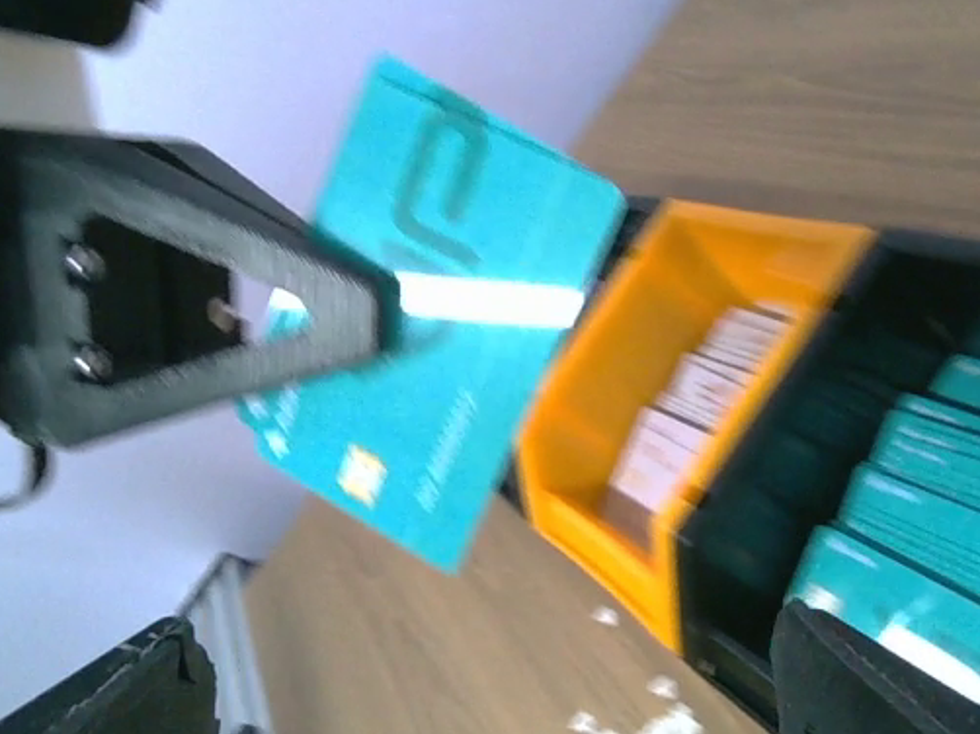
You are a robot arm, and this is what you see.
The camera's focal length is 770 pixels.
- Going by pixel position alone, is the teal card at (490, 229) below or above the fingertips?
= Above.
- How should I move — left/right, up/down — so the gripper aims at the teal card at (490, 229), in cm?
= 0.1 left and 3.7 up
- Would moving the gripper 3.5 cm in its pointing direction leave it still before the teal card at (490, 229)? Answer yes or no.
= Yes.
